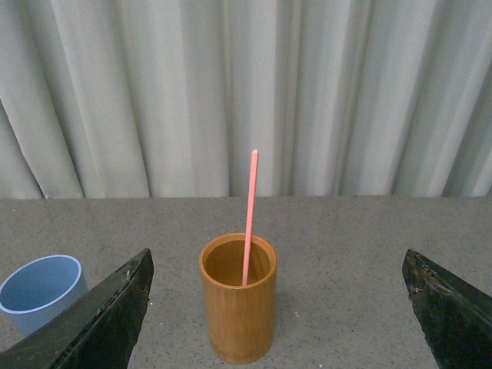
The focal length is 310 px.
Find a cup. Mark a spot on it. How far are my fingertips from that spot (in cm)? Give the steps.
Where the fingertips would meet: at (270, 257), depth ≈ 10.0 cm
Cup: at (240, 311), depth ≈ 29.8 cm
Forward = object depth - fingertip depth = 29.8 - 10.0 = 19.8 cm
Right of the fingertips ≈ -1.4 cm
Down from the fingertips ≈ 9.8 cm
Straight-line distance = sqrt(forward^2 + right^2 + down^2) = sqrt(19.8^2 + (-1.4)^2 + 9.8^2) = 22.1 cm
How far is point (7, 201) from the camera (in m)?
0.646
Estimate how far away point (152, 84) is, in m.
0.559
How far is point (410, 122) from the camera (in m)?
0.618
